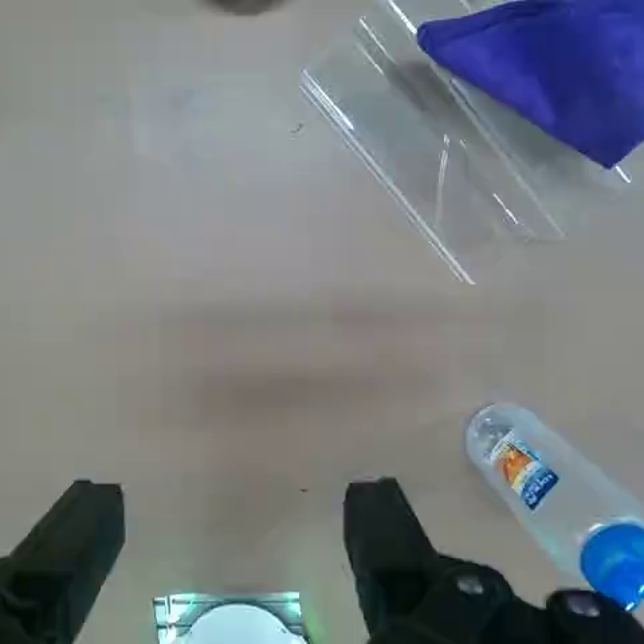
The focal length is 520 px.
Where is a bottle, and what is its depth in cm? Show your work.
Position in the image: (549, 505)
Edges: (532, 537), (600, 469)
Apparent size = √((600 − 532)² + (537 − 469)²) = 96 px
True size ≈ 8.7 cm
Depth = focal length × true size / apparent size = 520 × 8.7 / 96 = 47.1 cm
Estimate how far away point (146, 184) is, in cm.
56.7
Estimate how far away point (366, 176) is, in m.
0.564
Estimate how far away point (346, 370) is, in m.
0.615
